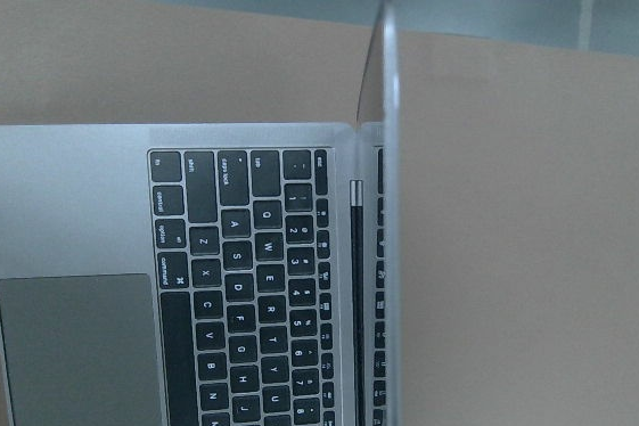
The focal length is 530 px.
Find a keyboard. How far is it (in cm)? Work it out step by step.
Position in the image: (243, 216)
Opposite edges: (163, 350), (334, 344)
Apparent span = √((334 − 163)² + (350 − 344)²) = 171 px
Physical span ≈ 10.0 cm
Distance = focal length × physical span ÷ apparent span = 530 × 10.0 ÷ 171 = 31.0 cm
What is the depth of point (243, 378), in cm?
31.7
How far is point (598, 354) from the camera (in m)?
0.438
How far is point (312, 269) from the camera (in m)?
0.313
